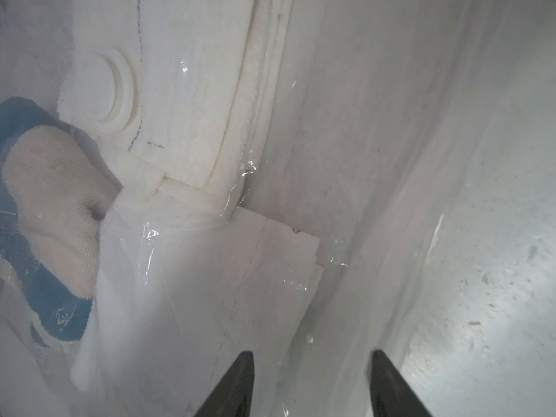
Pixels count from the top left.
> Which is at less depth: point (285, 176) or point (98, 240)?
Point (285, 176) is in front.
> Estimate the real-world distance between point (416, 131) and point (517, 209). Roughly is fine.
5 cm
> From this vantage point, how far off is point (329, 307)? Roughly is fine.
Roughly 14 cm.
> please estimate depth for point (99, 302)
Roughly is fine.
Roughly 19 cm from the viewpoint.
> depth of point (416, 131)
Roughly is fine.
Around 11 cm.
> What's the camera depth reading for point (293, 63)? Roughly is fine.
Close to 14 cm.
